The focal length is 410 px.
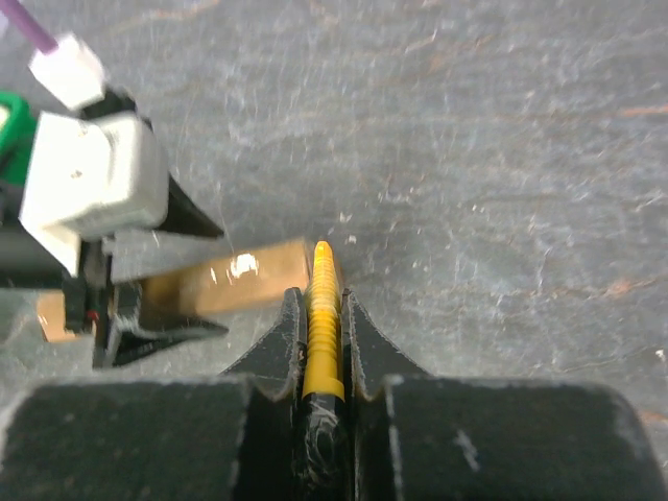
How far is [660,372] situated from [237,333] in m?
0.355

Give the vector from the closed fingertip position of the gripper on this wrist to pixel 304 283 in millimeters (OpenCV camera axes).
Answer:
(-15, 2, 102)

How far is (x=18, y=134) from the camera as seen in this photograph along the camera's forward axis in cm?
46.1

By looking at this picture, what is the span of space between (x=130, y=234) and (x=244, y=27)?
0.286 m

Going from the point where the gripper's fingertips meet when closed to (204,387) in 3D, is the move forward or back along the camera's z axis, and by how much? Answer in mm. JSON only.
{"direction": "back", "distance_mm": 115}

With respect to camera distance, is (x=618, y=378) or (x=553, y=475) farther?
(x=618, y=378)

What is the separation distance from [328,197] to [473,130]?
157 millimetres

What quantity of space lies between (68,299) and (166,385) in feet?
0.741

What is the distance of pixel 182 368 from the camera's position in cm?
39.3

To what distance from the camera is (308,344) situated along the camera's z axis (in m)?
0.110

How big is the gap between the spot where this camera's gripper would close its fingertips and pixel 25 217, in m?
0.137

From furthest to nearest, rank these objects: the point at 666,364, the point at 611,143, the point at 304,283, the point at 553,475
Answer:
the point at 611,143
the point at 666,364
the point at 304,283
the point at 553,475

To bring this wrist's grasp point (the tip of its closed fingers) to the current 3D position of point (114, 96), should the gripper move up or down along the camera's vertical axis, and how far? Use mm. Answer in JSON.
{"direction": "up", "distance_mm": 82}

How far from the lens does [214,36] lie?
19.92 inches

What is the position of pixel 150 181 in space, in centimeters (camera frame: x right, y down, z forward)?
(-7.5, -2.9, 16.9)

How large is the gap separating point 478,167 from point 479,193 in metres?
0.027

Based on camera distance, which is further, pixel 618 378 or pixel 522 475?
pixel 618 378

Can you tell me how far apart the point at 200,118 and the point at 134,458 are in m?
0.495

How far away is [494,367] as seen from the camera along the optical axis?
338 millimetres

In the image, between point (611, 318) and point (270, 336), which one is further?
point (611, 318)

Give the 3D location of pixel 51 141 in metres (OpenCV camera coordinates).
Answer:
(-0.112, -0.044, 0.161)

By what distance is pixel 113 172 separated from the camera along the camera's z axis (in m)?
0.156

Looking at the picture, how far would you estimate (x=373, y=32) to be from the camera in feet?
1.502

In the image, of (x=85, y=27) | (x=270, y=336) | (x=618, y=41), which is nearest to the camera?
(x=270, y=336)

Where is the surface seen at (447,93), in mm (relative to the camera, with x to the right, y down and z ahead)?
(118, -162, 418)

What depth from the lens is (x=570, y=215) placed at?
359mm

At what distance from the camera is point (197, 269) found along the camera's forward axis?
271 millimetres
